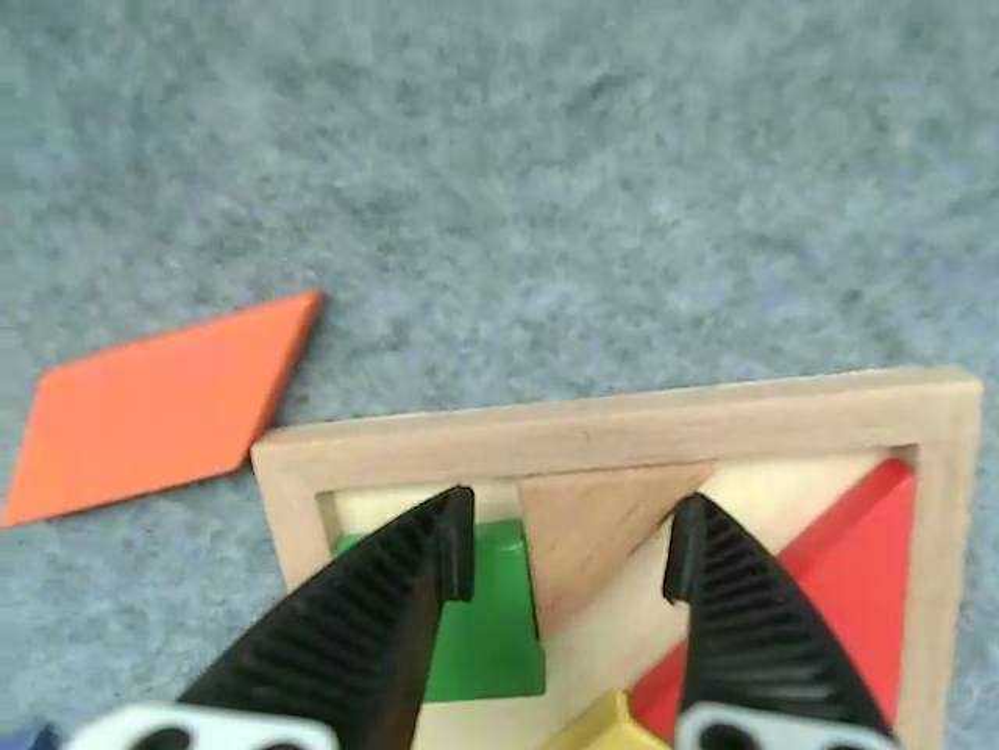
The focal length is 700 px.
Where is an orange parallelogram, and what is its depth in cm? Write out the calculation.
Location: (158, 410)
Opposite edges: (141, 339), (183, 484)
Apparent size = sqrt((183 - 141)^2 + (484 - 339)^2) = 151 px
Real size: about 2.6 cm
Depth = focal length * real size / apparent size = 700 * 2.6 / 151 = 12.1 cm
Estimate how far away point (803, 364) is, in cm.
12.0
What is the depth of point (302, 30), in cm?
10.6
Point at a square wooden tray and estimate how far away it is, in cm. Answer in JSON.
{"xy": [625, 427], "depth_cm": 11.8}
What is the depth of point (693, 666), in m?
0.084
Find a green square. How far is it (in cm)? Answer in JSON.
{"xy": [487, 633], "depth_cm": 12.9}
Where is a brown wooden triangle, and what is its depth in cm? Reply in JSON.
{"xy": [601, 524], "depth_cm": 12.5}
